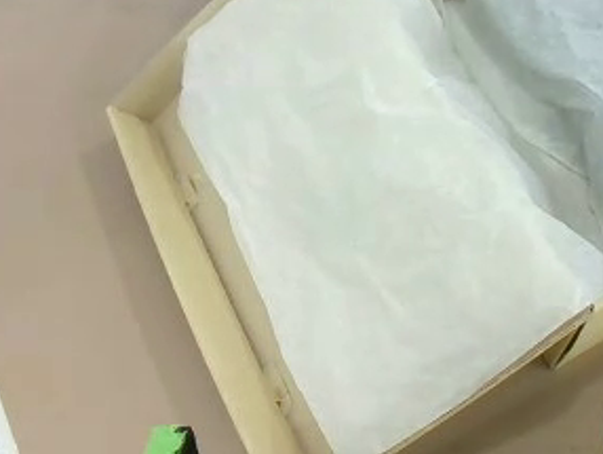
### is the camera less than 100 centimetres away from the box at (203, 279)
yes

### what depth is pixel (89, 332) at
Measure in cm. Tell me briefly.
It's about 54.9 centimetres away.

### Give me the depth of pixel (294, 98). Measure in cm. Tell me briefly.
Maybe 53.3 centimetres.

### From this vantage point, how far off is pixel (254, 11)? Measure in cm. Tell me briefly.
Close to 55.4 centimetres.

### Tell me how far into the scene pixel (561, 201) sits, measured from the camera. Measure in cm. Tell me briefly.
It's 49.9 centimetres away.

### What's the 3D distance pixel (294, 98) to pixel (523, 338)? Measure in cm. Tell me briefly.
Somewhere around 23.5 centimetres.

